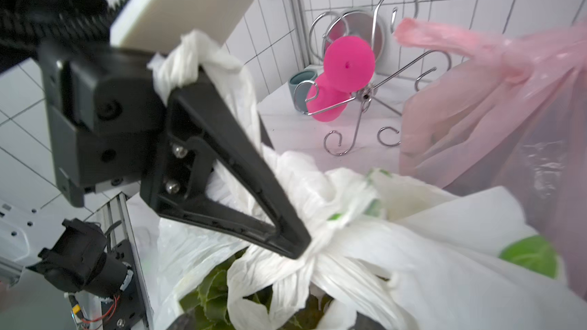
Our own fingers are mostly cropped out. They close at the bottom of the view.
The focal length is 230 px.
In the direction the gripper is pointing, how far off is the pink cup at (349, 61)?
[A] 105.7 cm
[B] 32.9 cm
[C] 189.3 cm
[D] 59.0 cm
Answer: B
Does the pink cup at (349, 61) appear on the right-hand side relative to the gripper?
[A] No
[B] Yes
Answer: B
